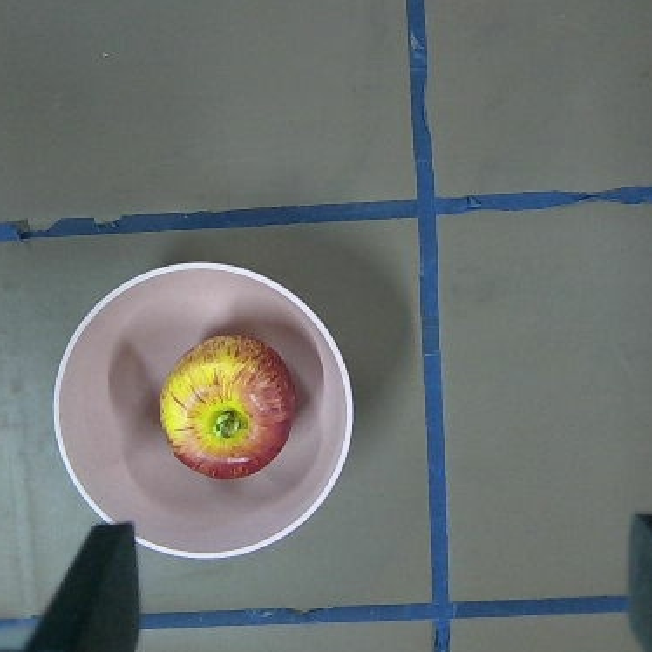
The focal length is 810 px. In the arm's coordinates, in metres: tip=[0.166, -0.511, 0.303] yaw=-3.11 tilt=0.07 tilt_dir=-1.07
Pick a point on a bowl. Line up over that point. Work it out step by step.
Bowl: at (126, 346)
Going straight down, the gripper lands at: (357, 330)
Offset right in the picture ≈ -0.129 m
Offset up in the picture ≈ -0.005 m
Picture right, in the arm's axes = (cos(yaw), sin(yaw)) = (cos(-3.11), sin(-3.11)) = (-1.000, -0.032)
Picture up, in the arm's axes = (-sin(yaw), cos(yaw)) = (0.032, -1.000)
Move = offset right × picture right + offset up × picture up = -0.129 × (-1.000, -0.032) + (-0.005) × (0.032, -1.000) = (0.129, 0.009) m
Goal = tip + move = (0.166, -0.511) + (0.129, 0.009) = (0.295, -0.502) m
Distance to move = √(0.129² + 0.009²) = 0.129 m
Lined up already (within 0.02 m)? 0.129 ≥ 0.02, so no
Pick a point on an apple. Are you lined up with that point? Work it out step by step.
Apple: at (227, 401)
Going straight down, the gripper lands at: (357, 330)
Offset right in the picture ≈ -0.066 m
Offset up in the picture ≈ -0.027 m
Picture right, in the arm's axes = (cos(yaw), sin(yaw)) = (cos(-3.11), sin(-3.11)) = (-1.000, -0.032)
Picture up, in the arm's axes = (-sin(yaw), cos(yaw)) = (0.032, -1.000)
Move = offset right × picture right + offset up × picture up = -0.066 × (-1.000, -0.032) + (-0.027) × (0.032, -1.000) = (0.065, 0.029) m
Goal = tip + move = (0.166, -0.511) + (0.065, 0.029) = (0.231, -0.482) m
Distance to move = √(0.065² + 0.029²) = 0.071 m
Lined up (within 0.02 m)? 0.071 ≥ 0.02, so no
